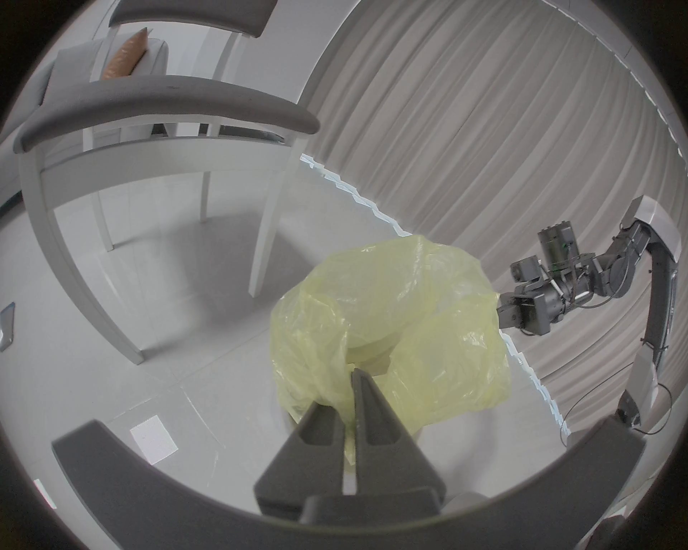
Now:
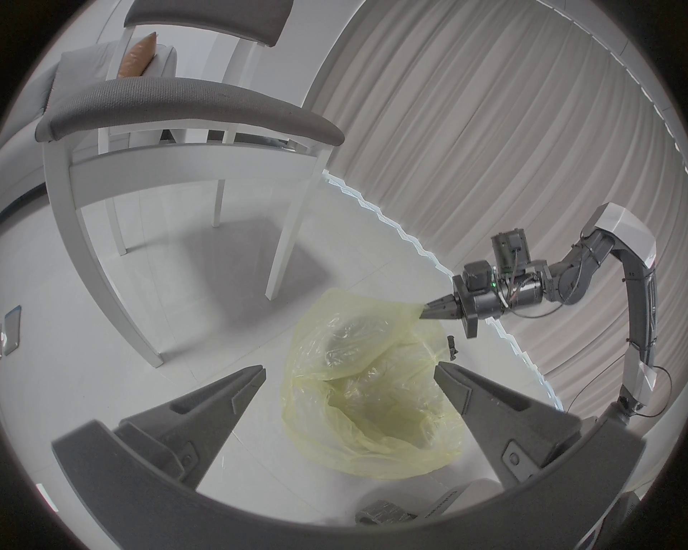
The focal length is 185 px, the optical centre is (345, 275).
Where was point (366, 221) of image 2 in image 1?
[361, 217]
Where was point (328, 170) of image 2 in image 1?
[323, 164]
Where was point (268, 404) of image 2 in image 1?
[247, 405]
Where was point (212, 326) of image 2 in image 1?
[193, 324]
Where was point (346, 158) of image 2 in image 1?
[342, 153]
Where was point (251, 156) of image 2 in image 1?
[214, 147]
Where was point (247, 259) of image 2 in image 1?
[232, 254]
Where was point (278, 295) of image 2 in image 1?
[262, 292]
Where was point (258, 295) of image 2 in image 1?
[242, 293]
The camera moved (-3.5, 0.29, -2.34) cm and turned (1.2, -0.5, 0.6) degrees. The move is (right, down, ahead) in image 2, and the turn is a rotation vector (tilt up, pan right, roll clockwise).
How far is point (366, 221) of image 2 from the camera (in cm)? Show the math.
Same point in image 1: (361, 217)
Lens distortion: small
With the camera's turn undone = (361, 217) rotated by (-1.2, 0.5, -0.6) degrees = (362, 221)
Disparity in x = 362 - 366 = -4 px, too small to triangulate
Depth by eye ~ 125.7 cm
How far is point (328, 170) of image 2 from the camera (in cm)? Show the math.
Same point in image 1: (323, 164)
Lens distortion: too large to triangulate
Depth by eye ~ 161.4 cm
